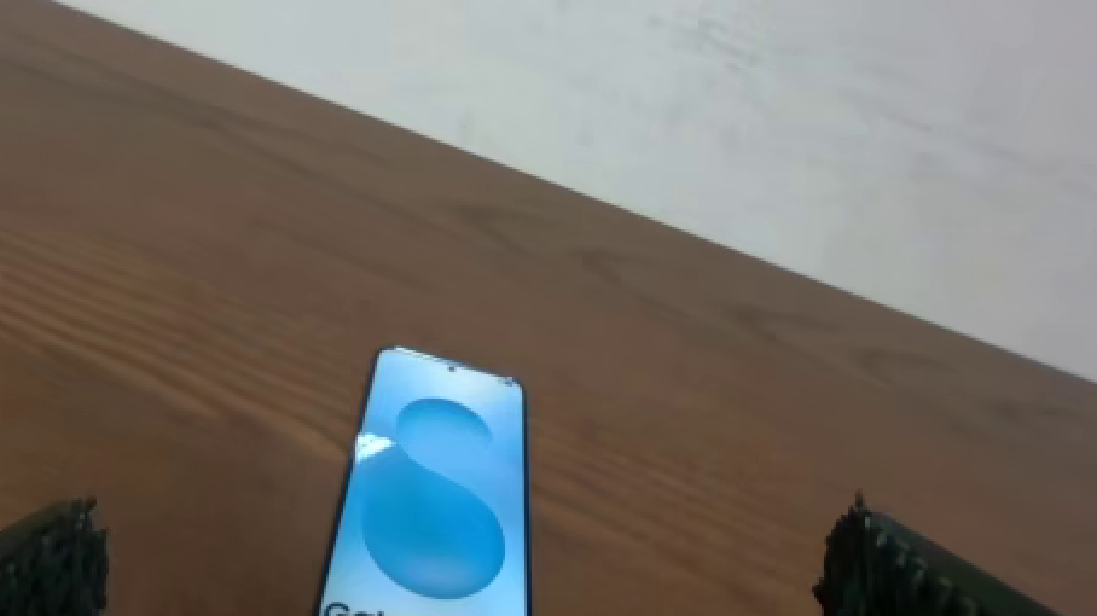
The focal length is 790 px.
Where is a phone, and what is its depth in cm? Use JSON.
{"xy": [426, 588], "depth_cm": 27.2}
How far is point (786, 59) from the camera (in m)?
0.552
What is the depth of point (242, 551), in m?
0.272
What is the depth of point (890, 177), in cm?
58.2
